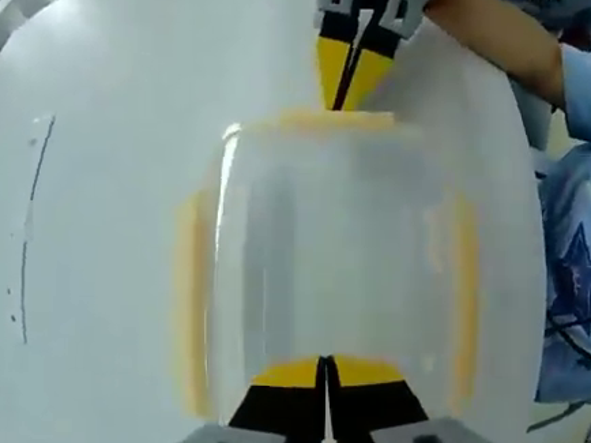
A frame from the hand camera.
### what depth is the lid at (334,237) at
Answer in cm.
21.0

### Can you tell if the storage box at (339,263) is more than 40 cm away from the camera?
No.

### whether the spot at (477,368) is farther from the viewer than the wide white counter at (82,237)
No.

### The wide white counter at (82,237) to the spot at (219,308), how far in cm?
16.4

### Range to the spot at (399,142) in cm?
22.2

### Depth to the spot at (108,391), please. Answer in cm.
19.6

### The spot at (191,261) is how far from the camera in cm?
21.5

